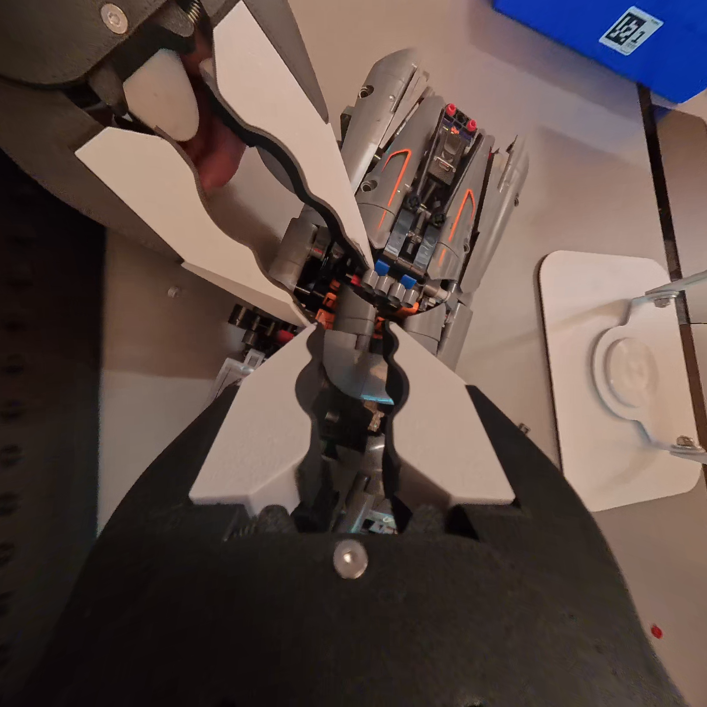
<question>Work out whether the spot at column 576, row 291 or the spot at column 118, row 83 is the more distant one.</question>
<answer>the spot at column 576, row 291</answer>
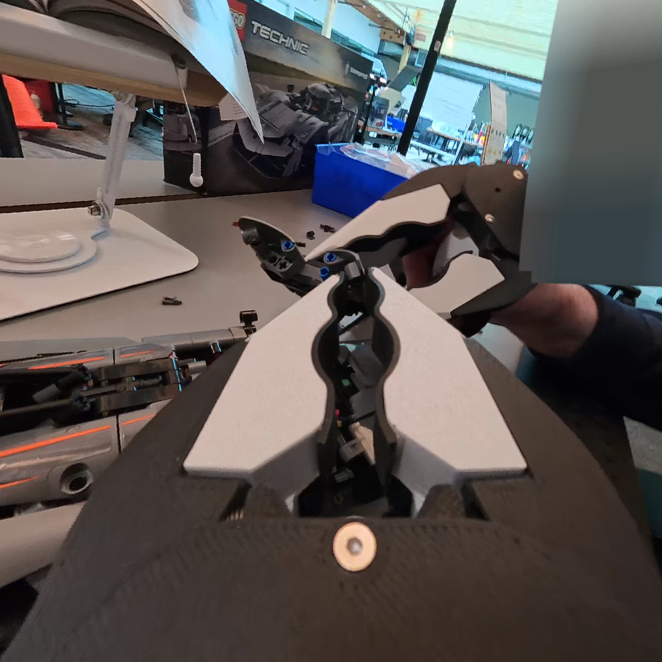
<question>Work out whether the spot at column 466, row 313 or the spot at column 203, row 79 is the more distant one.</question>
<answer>the spot at column 203, row 79</answer>
